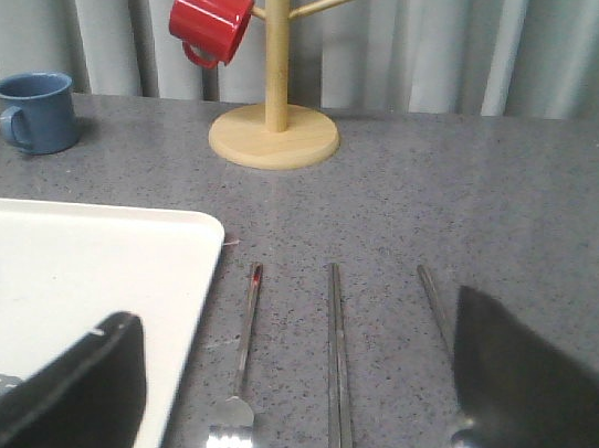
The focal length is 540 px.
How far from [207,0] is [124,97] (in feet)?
0.751

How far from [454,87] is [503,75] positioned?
58mm

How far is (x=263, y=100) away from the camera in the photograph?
709 millimetres

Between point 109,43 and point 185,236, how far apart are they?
36.7 cm

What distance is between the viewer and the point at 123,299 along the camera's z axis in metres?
0.399

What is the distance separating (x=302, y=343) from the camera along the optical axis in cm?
37.3

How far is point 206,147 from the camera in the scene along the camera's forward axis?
23.51 inches

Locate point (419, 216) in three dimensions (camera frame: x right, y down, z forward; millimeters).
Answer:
(110, -7, 501)

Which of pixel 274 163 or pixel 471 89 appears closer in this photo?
pixel 274 163

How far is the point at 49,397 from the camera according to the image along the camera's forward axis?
0.081 m

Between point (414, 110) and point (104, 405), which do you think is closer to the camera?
point (104, 405)

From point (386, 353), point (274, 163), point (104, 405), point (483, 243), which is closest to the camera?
point (104, 405)

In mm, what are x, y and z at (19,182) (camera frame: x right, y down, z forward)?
(-270, -40, 524)

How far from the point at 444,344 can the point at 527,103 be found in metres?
0.446

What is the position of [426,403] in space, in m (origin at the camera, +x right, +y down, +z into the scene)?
(0.077, 0.109, 0.340)

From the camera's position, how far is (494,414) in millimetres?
101

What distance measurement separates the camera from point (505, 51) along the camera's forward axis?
0.647 metres

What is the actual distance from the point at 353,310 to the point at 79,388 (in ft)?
1.064

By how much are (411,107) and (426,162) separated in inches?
5.52

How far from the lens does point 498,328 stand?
0.329 feet

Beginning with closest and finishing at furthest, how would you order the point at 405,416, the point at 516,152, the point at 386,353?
the point at 405,416
the point at 386,353
the point at 516,152

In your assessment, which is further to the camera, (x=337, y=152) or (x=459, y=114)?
(x=459, y=114)

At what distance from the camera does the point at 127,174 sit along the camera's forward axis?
543mm
